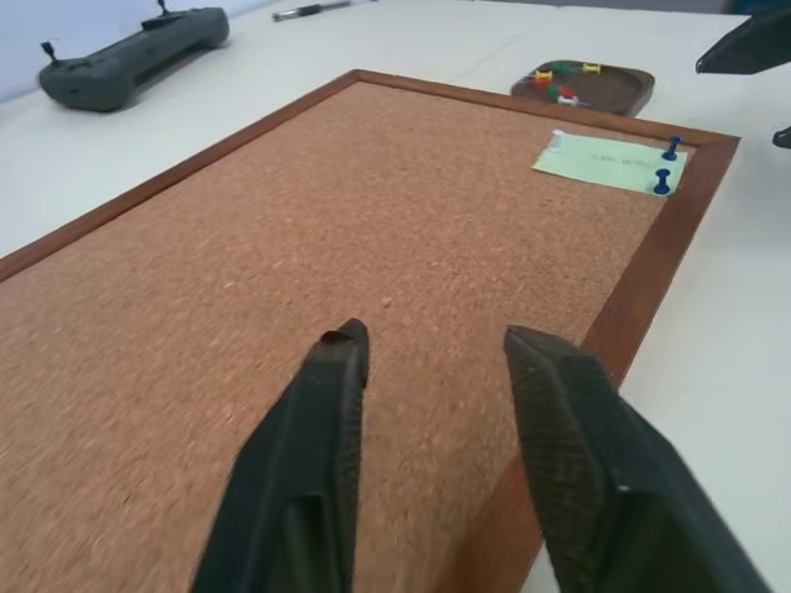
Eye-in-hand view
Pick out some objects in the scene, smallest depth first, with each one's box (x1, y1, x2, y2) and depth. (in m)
1. framed cork board: [0, 70, 738, 593]; 0.209 m
2. blue push pin: [654, 168, 670, 195]; 0.249 m
3. light green paper note: [533, 135, 687, 196]; 0.274 m
4. white push pin: [548, 130, 566, 152]; 0.296 m
5. brown wooden tray: [510, 59, 655, 116]; 0.344 m
6. yellow push pin: [533, 70, 554, 83]; 0.374 m
7. dark gray remote controller: [38, 0, 229, 111]; 0.423 m

